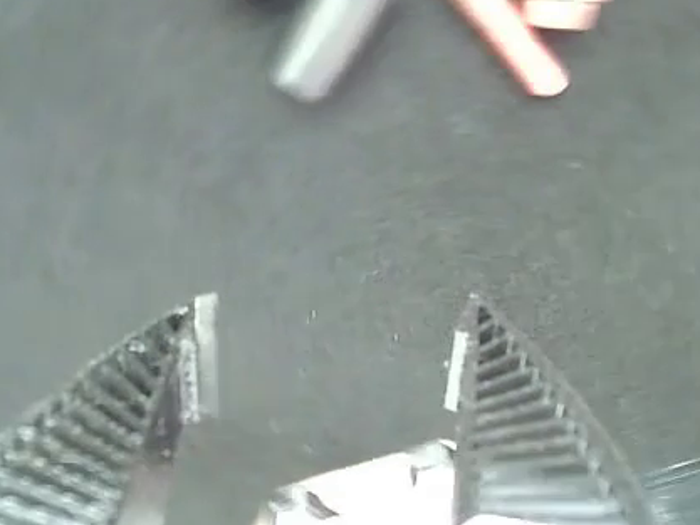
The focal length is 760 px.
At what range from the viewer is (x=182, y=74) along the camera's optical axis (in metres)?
0.20

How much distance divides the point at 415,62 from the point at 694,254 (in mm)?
104

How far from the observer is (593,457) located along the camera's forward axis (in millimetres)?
95

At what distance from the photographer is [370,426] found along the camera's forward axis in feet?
0.86

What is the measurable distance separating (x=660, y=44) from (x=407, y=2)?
6.6 cm

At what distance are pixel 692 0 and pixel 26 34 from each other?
0.17 meters

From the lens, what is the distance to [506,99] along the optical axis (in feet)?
0.68

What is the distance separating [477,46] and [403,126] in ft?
0.09

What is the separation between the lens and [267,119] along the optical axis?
0.20 metres

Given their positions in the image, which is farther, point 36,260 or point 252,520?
point 252,520

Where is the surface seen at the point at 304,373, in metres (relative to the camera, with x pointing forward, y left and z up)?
(0.249, 0.015, -0.036)

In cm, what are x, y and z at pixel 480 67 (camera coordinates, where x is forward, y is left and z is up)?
(20.0, -3.4, 5.1)

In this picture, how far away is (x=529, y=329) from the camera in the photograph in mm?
248

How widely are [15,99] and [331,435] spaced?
14.8 centimetres

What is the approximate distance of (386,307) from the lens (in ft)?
0.78

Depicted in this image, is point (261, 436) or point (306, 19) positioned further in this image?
point (261, 436)

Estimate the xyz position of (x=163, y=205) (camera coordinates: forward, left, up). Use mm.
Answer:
(214, 53, 16)

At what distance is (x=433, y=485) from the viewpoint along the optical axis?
28.0 cm

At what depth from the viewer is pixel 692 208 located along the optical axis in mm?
228

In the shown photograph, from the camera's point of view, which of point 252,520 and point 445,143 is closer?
point 445,143
